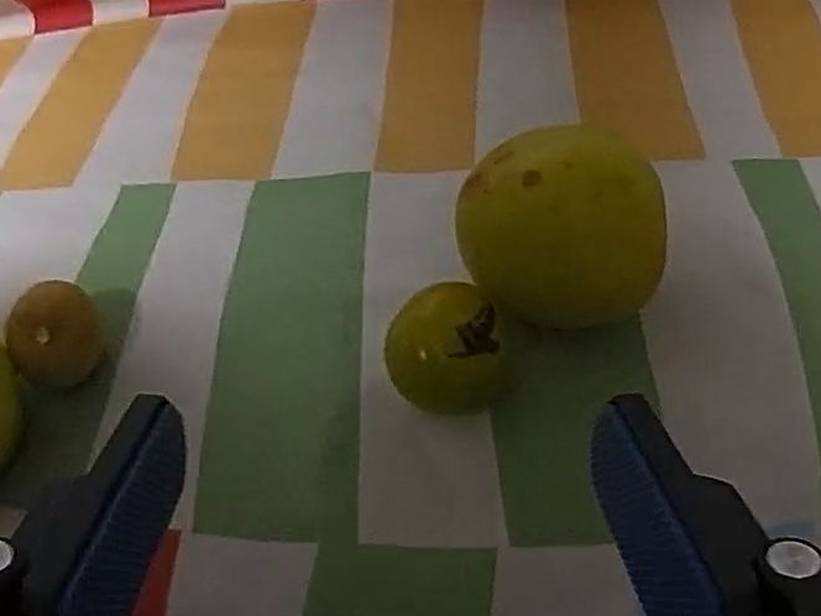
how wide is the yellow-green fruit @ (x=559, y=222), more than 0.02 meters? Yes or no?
Yes.
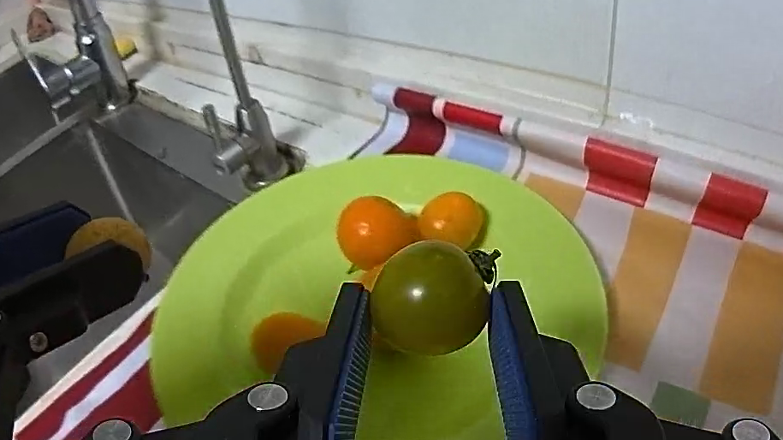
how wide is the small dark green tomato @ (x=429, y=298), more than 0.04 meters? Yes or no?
No.
